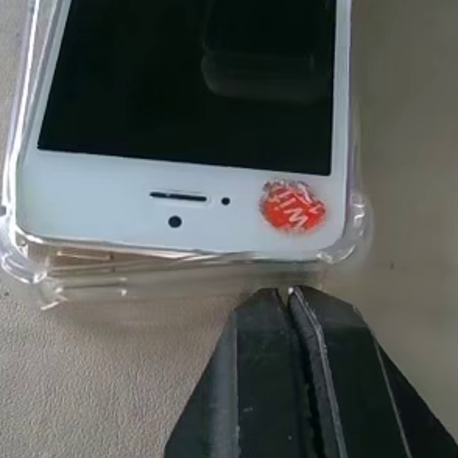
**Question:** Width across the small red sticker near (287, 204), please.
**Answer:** 1.0 centimetres

